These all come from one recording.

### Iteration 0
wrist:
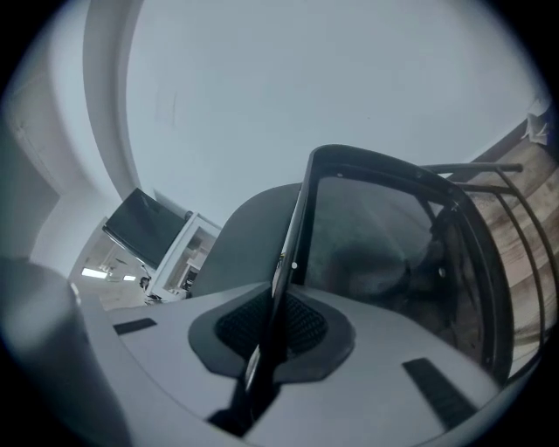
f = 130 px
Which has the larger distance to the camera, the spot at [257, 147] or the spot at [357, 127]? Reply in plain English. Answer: As for the spot at [257, 147] and the spot at [357, 127], the farther away is the spot at [257, 147].
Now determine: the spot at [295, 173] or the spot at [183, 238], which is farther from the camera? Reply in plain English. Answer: Between the spot at [295, 173] and the spot at [183, 238], the object deeper in the scene is the spot at [183, 238].

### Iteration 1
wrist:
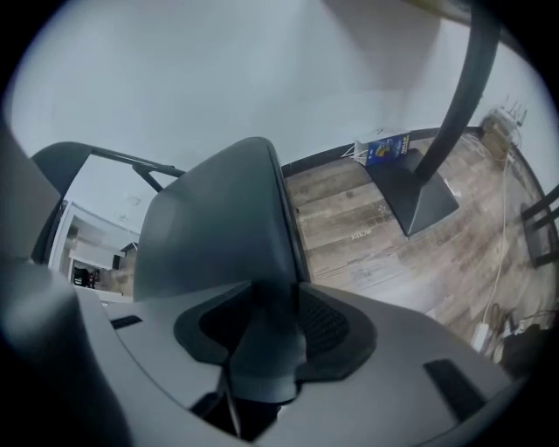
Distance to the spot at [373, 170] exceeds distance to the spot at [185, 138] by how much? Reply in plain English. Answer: Seen from the camera, the spot at [373, 170] lies further off than the spot at [185, 138] by about 0.144 m.
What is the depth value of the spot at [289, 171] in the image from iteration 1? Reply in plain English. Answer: The camera is separated from the spot at [289, 171] in the image from iteration 1 by 0.645 m.
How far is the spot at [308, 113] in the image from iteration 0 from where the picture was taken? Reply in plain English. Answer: The depth of the spot at [308, 113] in the image from iteration 0 is 0.296 m.
